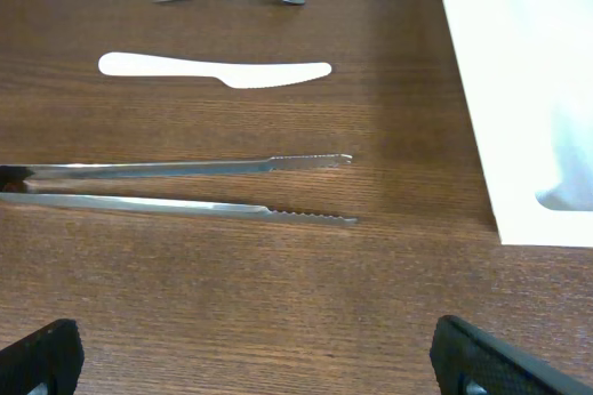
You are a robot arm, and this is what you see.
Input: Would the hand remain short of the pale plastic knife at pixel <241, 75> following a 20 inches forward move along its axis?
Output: no
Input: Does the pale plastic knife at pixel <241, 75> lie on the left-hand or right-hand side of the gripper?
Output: left
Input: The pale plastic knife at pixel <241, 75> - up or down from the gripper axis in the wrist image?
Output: up
